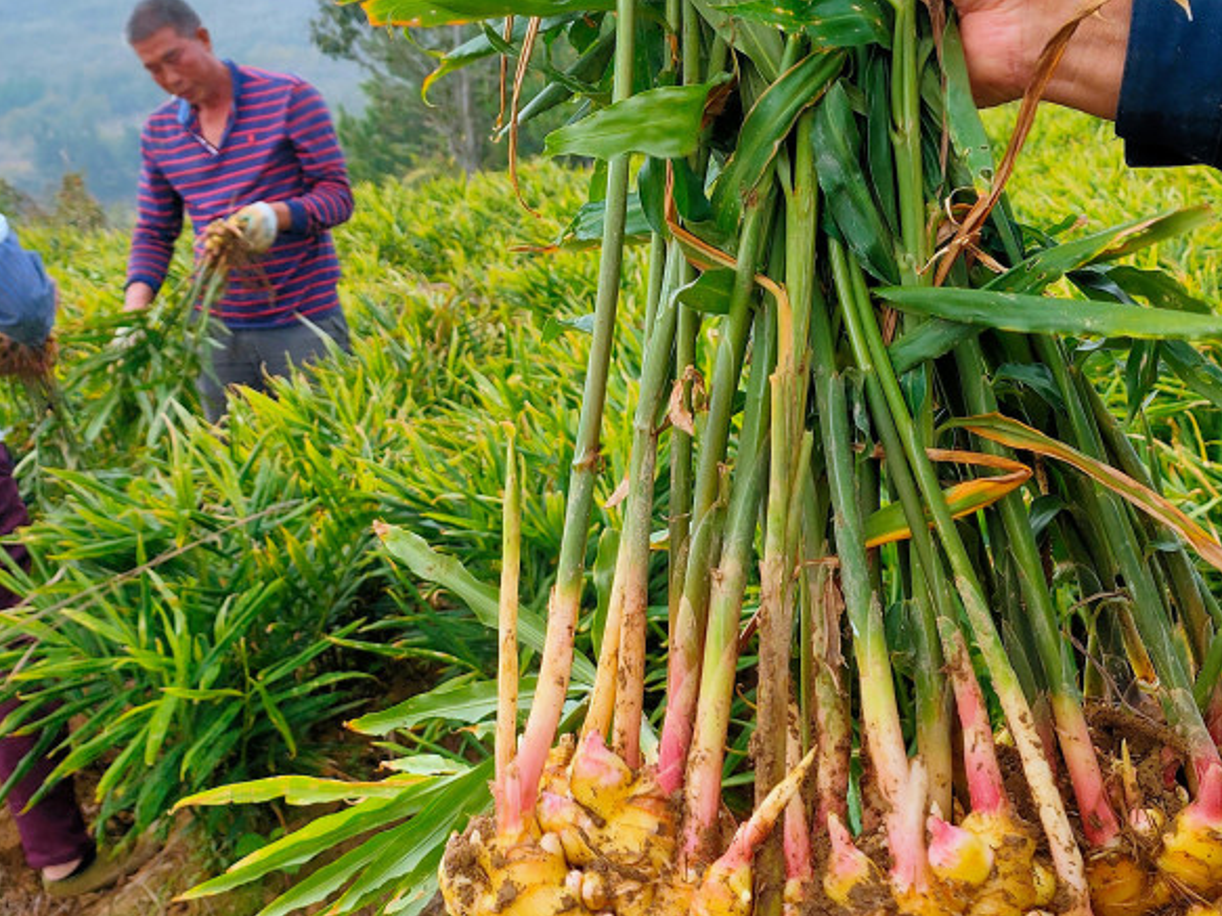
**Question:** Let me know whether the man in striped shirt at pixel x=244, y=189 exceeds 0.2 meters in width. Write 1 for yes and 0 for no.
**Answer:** 1

